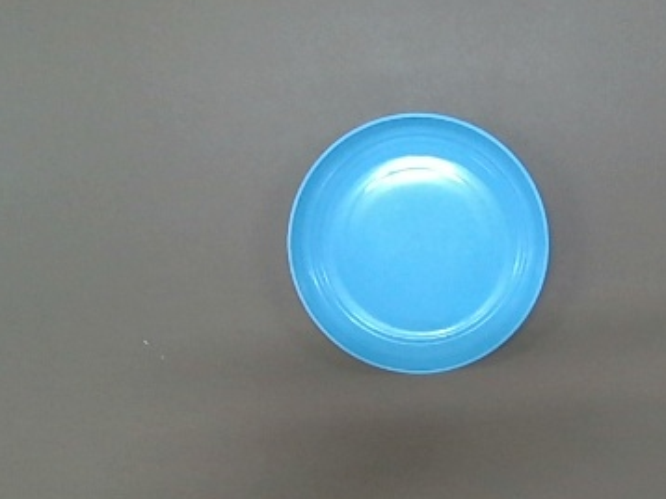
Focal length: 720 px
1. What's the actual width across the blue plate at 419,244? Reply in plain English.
The blue plate at 419,244 is approximately 198 mm in width.
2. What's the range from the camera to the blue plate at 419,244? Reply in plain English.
Looking through the camera, the blue plate at 419,244 is about 564 mm away.
